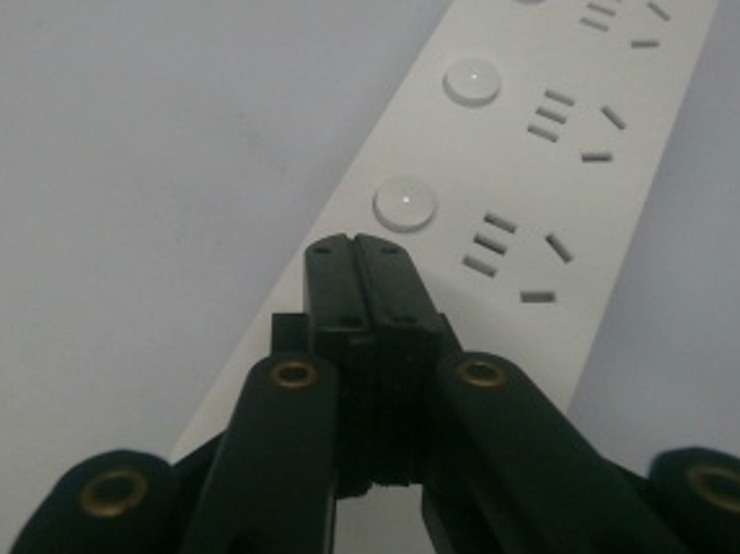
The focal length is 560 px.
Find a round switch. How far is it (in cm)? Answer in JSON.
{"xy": [404, 203], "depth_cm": 14.3}
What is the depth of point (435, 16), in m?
0.212
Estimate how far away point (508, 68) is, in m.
0.163
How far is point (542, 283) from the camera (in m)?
0.133
